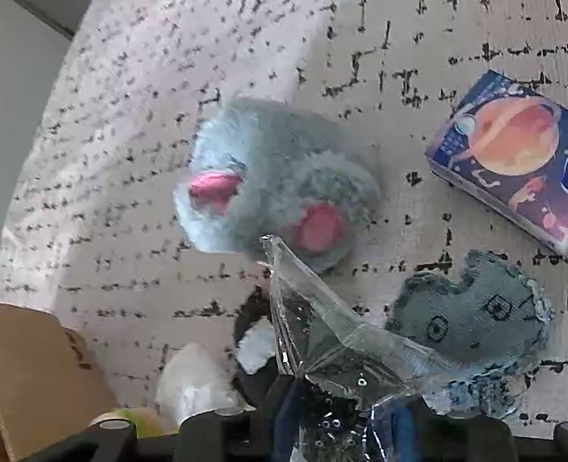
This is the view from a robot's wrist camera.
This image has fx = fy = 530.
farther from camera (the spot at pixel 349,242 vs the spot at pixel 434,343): spot at pixel 349,242
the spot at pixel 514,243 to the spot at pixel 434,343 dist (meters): 0.055
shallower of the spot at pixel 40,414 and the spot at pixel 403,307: spot at pixel 403,307
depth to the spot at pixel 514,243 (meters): 0.198
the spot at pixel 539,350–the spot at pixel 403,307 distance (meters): 0.055
